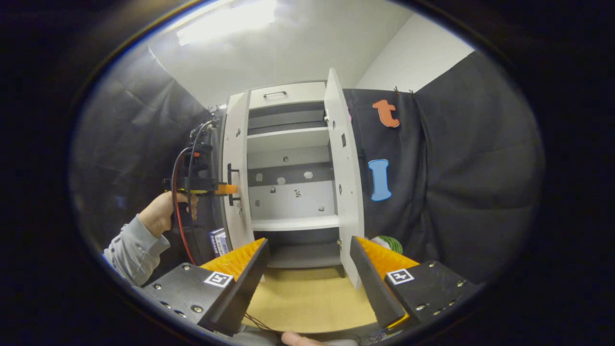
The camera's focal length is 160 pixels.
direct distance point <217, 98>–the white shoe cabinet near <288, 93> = 1913 mm
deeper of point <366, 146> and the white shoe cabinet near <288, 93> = point <366, 146>
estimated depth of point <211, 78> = 1265 mm
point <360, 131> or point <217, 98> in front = point <360, 131>
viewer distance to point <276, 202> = 809 mm
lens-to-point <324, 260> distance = 615 mm
